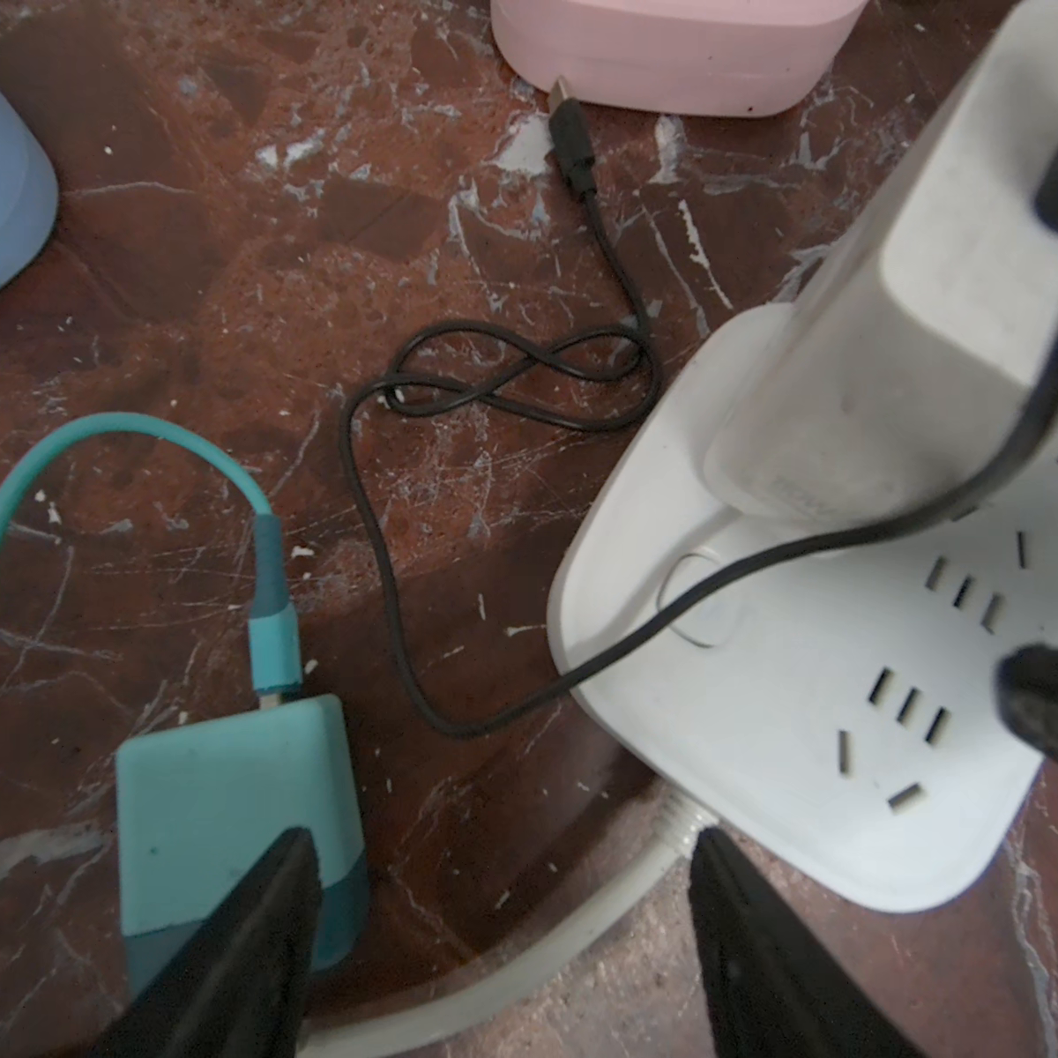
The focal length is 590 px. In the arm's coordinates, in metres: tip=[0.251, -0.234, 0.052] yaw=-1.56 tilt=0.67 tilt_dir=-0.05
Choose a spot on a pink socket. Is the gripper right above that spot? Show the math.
Pink socket: pixel (670, 45)
Where the gripper would land: (490, 801)
Error right in the image ≈ 0.044 m
Error up in the image ≈ 0.169 m
Image right, in the arm's axes = (cos(yaw), sin(yaw)) = (cos(-1.56), sin(-1.56)) = (0.011, -1.000)
Image up, in the arm's axes = (-sin(yaw), cos(yaw)) = (1.000, 0.011)
Move = error right × image right + error up × image up = 0.044 × (0.011, -1.000) + 0.169 × (1.000, 0.011) = (0.169, -0.042) m
Goal = tip + move = (0.251, -0.234) + (0.169, -0.042) = (0.420, -0.276) m
Length of the move = √(0.169² + (-0.042)²) = 0.174 m
Lined up (within 0.02 m)? 0.174 ≥ 0.02, so no
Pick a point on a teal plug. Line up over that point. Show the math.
Teal plug: pixel (229, 805)
Where the gripper would land: (490, 801)
Error right in the image ≈ -0.050 m
Error up in the image ≈ 0.006 m
Image right, in the arm's axes = (cos(yaw), sin(yaw)) = (cos(-1.56), sin(-1.56)) = (0.011, -1.000)
Image up, in the arm's axes = (-sin(yaw), cos(yaw)) = (1.000, 0.011)
Move = error right × image right + error up × image up = -0.050 × (0.011, -1.000) + 0.006 × (1.000, 0.011) = (0.005, 0.050) m
Goal = tip + move = (0.251, -0.234) + (0.005, 0.050) = (0.256, -0.184) m
Length of the move = √(0.005² + 0.050²) = 0.050 m
Already lined up (within 0.02 m)? 0.050 ≥ 0.02, so no
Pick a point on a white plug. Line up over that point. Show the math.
White plug: pixel (946, 302)
Where the gripper would land: (490, 801)
Error right in the image ≈ 0.046 m
Error up in the image ≈ 0.066 m
Image right, in the arm's axes = (cos(yaw), sin(yaw)) = (cos(-1.56), sin(-1.56)) = (0.011, -1.000)
Image up, in the arm's axes = (-sin(yaw), cos(yaw)) = (1.000, 0.011)
Move = error right × image right + error up × image up = 0.046 × (0.011, -1.000) + 0.066 × (1.000, 0.011) = (0.067, -0.045) m
Goal = tip + move = (0.251, -0.234) + (0.067, -0.045) = (0.318, -0.279) m
Length of the move = √(0.067² + (-0.045)²) = 0.081 m
Already lined up (within 0.02 m)? 0.081 ≥ 0.02, so no
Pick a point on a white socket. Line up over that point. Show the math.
White socket: pixel (807, 715)
Where the gripper would land: (490, 801)
Error right in the image ≈ 0.060 m
Error up in the image ≈ 0.020 m
Image right, in the arm's axes = (cos(yaw), sin(yaw)) = (cos(-1.56), sin(-1.56)) = (0.011, -1.000)
Image up, in the arm's axes = (-sin(yaw), cos(yaw)) = (1.000, 0.011)
Move = error right × image right + error up × image up = 0.060 × (0.011, -1.000) + 0.020 × (1.000, 0.011) = (0.021, -0.060) m
Goal = tip + move = (0.251, -0.234) + (0.021, -0.060) = (0.272, -0.294) m
Length of the move = √(0.021² + (-0.060)²) = 0.064 m
Already lined up (within 0.02 m)? 0.064 ≥ 0.02, so no
